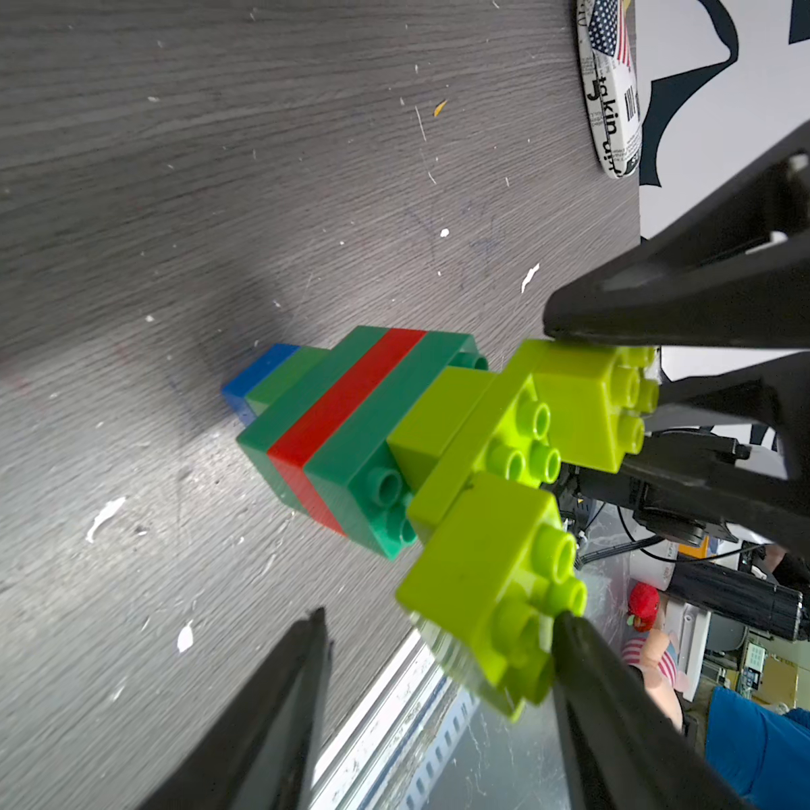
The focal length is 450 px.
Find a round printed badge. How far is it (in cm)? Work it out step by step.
Position in the image: (615, 91)
Edges: (583, 90), (637, 86)
Size in pixels = sqrt((637 - 583)^2 + (90 - 86)^2) = 54 px
Real size ≈ 4.5 cm
Distance = focal length * real size / size in pixels = 450 * 4.5 / 54 = 37.5 cm
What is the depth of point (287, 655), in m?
0.083
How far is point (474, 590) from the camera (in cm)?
8.0
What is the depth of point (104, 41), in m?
0.140
